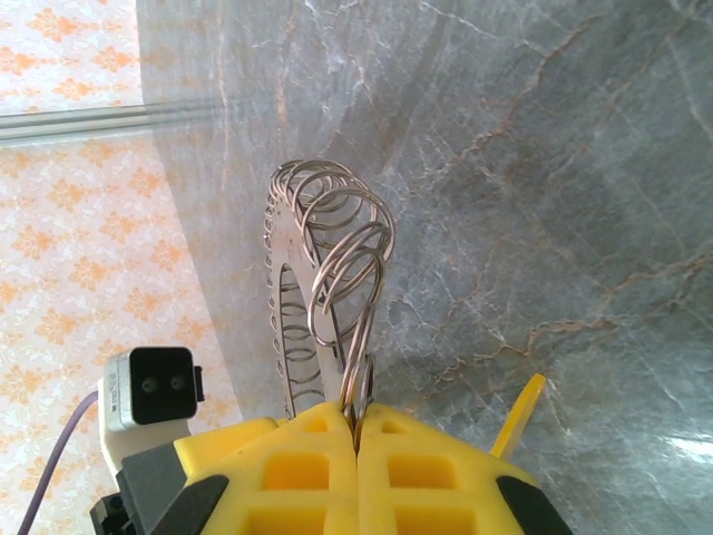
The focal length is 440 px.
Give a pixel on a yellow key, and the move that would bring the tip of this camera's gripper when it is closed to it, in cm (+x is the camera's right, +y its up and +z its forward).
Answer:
(523, 416), offset (4.8, -1.0, 3.5)

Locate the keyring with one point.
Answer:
(335, 239)

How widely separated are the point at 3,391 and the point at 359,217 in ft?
2.37

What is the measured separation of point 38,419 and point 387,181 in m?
0.74

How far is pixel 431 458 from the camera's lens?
0.07m

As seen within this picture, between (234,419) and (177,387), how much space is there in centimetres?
55.4

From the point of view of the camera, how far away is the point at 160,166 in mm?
805

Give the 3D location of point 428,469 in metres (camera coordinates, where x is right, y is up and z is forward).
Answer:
(0.011, -0.034, 0.072)

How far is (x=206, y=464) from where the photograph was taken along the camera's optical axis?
0.16 m

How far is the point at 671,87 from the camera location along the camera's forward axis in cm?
7.8

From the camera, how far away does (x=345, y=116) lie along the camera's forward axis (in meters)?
0.18

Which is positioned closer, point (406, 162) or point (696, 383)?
point (696, 383)

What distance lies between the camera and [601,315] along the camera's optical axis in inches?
4.01

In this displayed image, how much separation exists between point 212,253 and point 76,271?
1.106 ft

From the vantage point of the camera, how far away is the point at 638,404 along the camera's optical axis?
0.10 m

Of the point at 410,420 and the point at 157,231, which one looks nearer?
the point at 410,420

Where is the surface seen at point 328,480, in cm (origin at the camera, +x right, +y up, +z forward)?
(-0.5, -3.5, 6.9)

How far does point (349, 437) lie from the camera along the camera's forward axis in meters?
0.08

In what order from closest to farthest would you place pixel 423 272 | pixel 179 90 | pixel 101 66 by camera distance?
1. pixel 423 272
2. pixel 179 90
3. pixel 101 66
